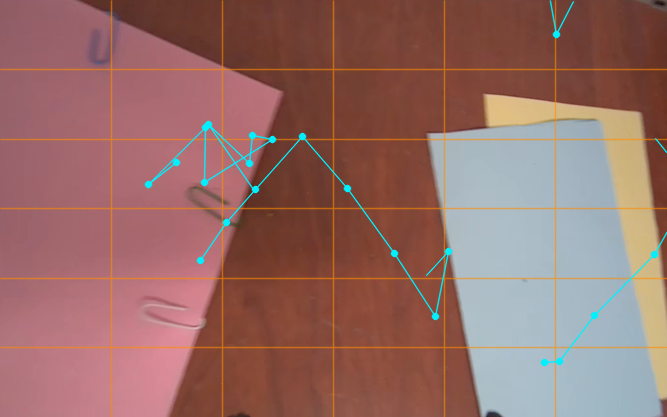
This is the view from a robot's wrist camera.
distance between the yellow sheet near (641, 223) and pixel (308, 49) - 27 cm.
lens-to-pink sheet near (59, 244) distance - 17 cm.
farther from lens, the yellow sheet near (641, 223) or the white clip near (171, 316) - The yellow sheet.
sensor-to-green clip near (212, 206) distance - 19 cm.
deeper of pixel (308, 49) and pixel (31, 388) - Pixel (308, 49).
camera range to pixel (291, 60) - 21 cm.
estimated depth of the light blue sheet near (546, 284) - 21 cm.
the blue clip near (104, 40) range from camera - 19 cm.
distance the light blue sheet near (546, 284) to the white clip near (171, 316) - 23 cm.
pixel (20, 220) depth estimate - 17 cm.
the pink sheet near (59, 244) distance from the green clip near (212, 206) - 7 cm.
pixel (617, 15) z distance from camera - 27 cm.
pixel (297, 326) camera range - 18 cm.
